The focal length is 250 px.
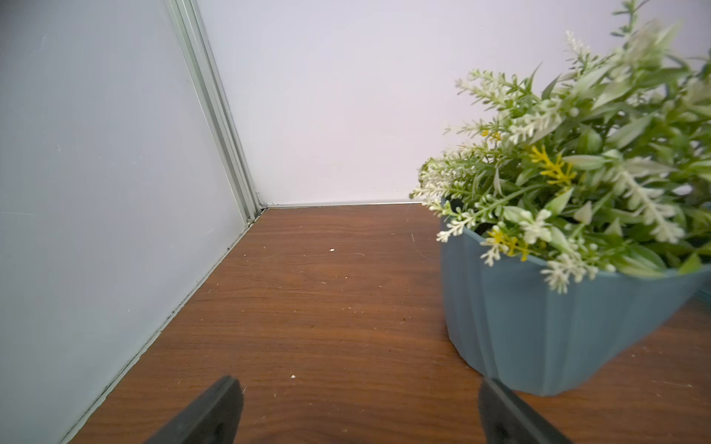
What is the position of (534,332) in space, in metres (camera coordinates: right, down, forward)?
(0.100, 0.049, 0.139)

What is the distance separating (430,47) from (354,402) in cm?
43.6

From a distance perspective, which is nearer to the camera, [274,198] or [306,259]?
[306,259]

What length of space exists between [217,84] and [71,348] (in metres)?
0.388

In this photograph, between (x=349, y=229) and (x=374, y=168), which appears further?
(x=374, y=168)

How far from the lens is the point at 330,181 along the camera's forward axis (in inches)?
19.61

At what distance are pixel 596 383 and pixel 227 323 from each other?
329mm

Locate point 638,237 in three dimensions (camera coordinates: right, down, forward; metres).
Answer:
(0.122, -0.001, 0.107)

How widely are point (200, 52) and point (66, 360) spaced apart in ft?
1.358

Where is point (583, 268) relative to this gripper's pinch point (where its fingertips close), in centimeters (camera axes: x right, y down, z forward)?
(9.4, -3.9, 0.7)

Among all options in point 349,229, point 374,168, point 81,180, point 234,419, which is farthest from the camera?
point 374,168

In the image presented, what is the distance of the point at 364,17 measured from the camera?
0.359 meters

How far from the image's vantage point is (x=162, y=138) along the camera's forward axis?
0.346m

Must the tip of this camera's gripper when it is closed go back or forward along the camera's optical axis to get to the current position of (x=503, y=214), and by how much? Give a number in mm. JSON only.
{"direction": "forward", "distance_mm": 26}

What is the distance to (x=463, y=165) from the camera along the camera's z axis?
0.500ft

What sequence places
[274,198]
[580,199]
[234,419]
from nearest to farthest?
1. [234,419]
2. [580,199]
3. [274,198]

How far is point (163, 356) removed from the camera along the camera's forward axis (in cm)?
24.4

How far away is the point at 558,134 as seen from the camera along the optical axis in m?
0.117

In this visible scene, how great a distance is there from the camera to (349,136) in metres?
0.450

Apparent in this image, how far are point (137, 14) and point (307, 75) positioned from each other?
0.715ft

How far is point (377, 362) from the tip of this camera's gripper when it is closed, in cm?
13.0

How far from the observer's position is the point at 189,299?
310 mm

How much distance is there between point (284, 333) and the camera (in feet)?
0.824

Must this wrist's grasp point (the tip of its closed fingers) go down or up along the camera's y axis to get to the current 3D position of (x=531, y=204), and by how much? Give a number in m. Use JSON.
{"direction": "up", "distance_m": 0.067}

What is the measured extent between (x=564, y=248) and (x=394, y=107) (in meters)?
0.376

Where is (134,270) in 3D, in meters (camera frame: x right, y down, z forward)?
(-0.267, 0.036, 0.301)

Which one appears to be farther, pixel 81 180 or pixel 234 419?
pixel 81 180
